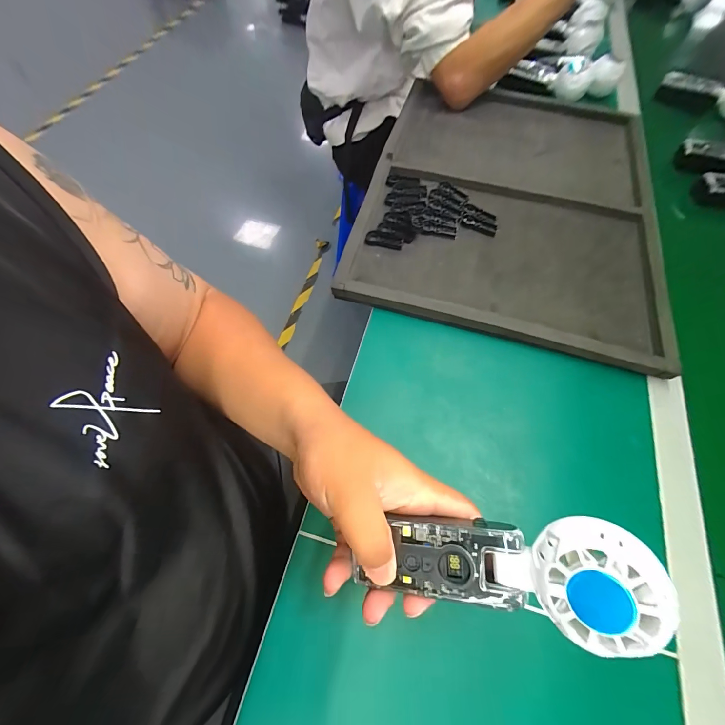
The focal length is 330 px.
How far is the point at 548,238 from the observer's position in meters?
0.484

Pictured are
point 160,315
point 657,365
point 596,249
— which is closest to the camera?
point 160,315

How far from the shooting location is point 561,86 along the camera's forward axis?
62.7cm

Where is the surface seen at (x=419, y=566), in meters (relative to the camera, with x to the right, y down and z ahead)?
(0.036, 0.127, 0.204)

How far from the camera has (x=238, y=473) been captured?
0.322m

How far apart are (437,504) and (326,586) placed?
8.8 centimetres

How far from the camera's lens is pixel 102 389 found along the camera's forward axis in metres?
0.195

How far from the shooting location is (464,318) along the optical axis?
414mm

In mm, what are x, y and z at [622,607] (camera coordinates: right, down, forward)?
(124, 117, 157)

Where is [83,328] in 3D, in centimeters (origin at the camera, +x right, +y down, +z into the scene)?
(-15.7, -1.9, 18.5)

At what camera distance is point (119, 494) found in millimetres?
202

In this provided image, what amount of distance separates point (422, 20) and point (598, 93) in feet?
1.303

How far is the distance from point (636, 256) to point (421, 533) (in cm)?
50.8

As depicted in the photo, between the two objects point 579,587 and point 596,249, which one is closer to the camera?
point 579,587

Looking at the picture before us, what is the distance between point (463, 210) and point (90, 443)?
52.3cm

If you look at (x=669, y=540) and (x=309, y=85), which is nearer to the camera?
(x=669, y=540)

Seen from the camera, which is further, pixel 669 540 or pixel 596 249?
pixel 596 249

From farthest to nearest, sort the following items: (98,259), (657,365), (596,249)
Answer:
(596,249) > (657,365) > (98,259)

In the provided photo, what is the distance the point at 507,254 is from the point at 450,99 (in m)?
0.400

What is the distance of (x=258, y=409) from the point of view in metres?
0.289

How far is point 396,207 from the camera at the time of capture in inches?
19.95

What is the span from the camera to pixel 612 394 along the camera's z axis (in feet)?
1.283

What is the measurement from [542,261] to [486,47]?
0.355m
